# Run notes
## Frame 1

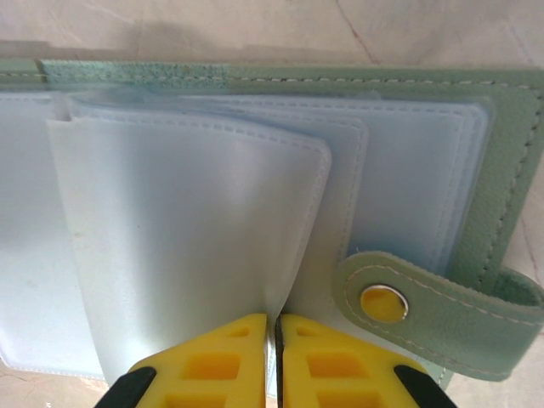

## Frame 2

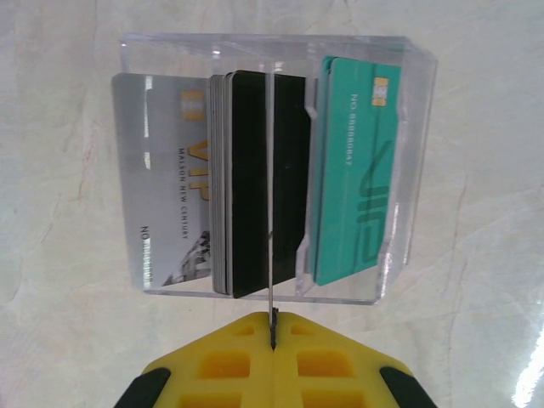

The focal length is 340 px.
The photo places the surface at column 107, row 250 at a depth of 0.223 m.
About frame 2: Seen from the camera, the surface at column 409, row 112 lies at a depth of 0.152 m.
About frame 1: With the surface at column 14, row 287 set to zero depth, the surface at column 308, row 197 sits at -0.033 m.
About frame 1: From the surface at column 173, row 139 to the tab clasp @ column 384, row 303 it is 0.055 m.
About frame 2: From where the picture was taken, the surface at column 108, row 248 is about 0.222 m away.
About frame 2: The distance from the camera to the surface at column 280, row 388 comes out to 0.056 m.
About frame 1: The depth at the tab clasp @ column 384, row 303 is 0.069 m.
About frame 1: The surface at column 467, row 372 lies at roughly 0.070 m from the camera.
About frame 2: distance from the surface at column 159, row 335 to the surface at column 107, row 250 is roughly 0.069 m
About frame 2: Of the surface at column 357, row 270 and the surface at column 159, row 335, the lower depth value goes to the surface at column 357, row 270.
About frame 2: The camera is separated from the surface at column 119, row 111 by 0.118 m.
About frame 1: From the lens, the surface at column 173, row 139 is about 0.068 m away.
